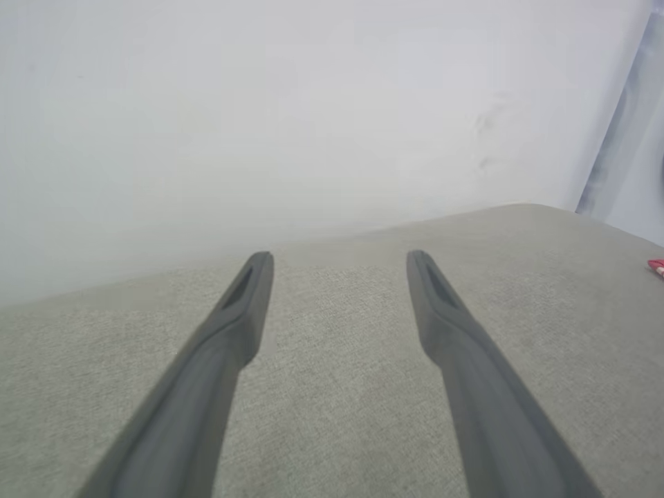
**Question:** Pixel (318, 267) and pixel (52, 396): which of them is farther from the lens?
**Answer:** pixel (318, 267)

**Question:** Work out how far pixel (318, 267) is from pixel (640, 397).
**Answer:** about 27.9 centimetres

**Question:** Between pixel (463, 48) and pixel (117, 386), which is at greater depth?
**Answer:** pixel (463, 48)

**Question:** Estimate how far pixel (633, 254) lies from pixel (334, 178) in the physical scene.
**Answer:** about 45.1 centimetres

